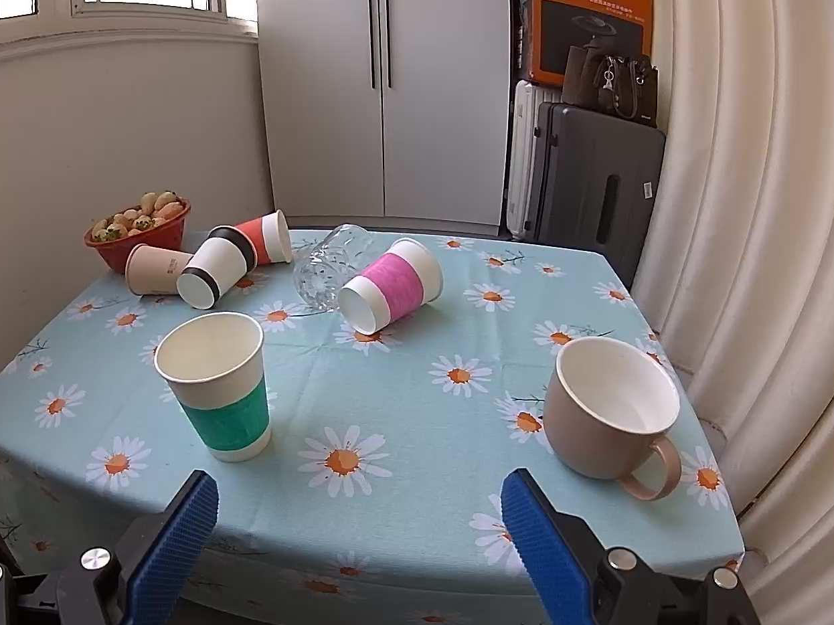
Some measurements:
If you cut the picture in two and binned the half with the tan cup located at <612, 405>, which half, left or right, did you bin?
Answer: right
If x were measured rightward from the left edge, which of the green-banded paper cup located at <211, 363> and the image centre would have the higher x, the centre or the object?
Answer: the centre
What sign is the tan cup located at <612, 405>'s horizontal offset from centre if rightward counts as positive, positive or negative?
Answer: positive
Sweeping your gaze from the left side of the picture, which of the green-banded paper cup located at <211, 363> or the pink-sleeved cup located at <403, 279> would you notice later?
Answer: the pink-sleeved cup
